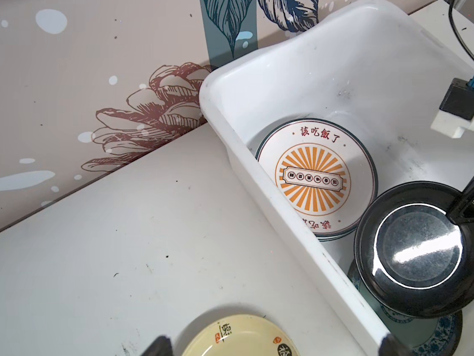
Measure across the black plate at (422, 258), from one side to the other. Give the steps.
Real span ≈ 12.4 cm
Opposite edges: (371, 293), (453, 224)
Span in pixels = √((453 - 371)² + (293 - 224)²) = 107 px
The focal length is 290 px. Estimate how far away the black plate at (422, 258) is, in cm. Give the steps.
Depth = focal length × real span / span in pixels = 290 × 12.4 / 107 = 33.6 cm
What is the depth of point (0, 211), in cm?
37.2
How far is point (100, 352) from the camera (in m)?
0.33
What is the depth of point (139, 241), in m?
0.39
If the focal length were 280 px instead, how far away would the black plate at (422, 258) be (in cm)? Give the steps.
Depth = focal length × real span / span in pixels = 280 × 12.4 / 107 = 32.4 cm
